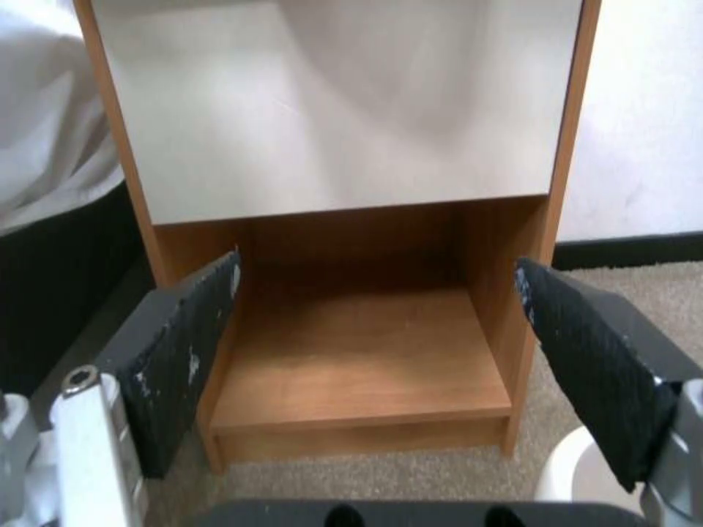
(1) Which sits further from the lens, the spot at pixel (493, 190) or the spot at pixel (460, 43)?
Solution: spot at pixel (493, 190)
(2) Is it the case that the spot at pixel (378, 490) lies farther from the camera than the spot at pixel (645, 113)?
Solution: No.
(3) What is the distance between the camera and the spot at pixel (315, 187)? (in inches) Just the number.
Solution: 12.1
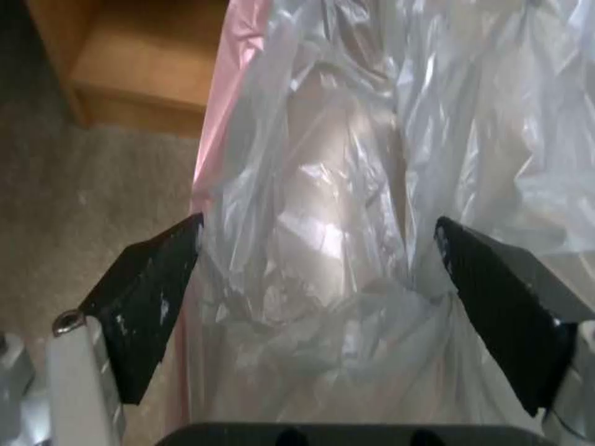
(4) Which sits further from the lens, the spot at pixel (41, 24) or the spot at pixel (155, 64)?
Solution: spot at pixel (155, 64)
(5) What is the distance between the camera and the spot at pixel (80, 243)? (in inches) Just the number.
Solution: 14.6
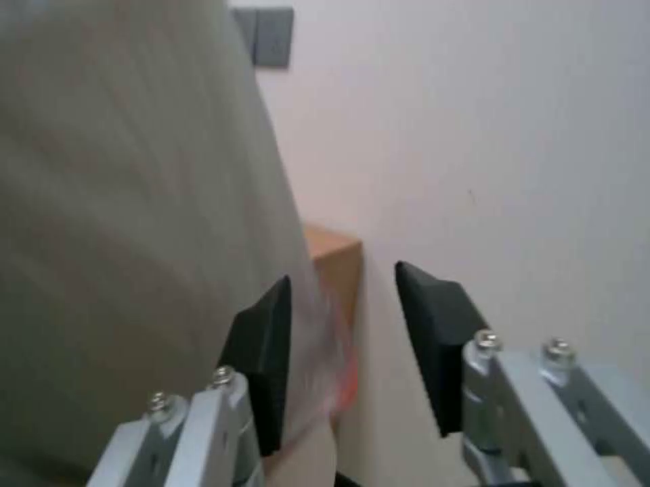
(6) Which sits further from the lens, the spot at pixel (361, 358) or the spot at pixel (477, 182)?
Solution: spot at pixel (361, 358)
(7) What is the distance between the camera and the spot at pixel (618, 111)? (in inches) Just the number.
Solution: 18.4
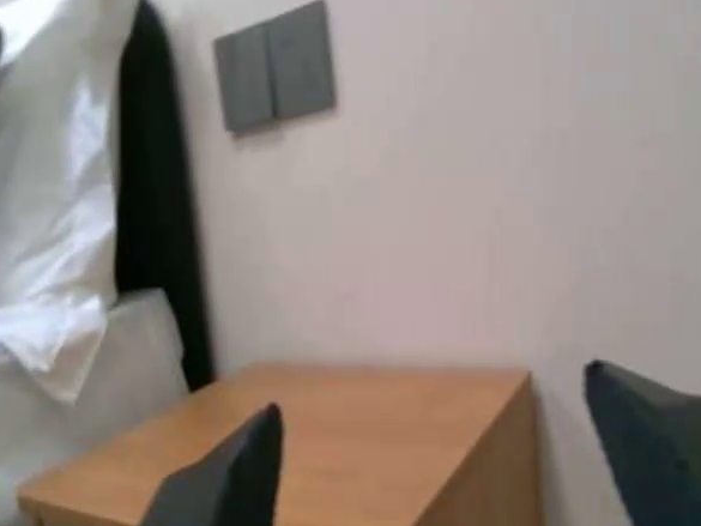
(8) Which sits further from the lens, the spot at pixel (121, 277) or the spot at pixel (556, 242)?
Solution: spot at pixel (121, 277)
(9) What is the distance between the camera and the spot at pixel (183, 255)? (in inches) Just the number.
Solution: 33.2
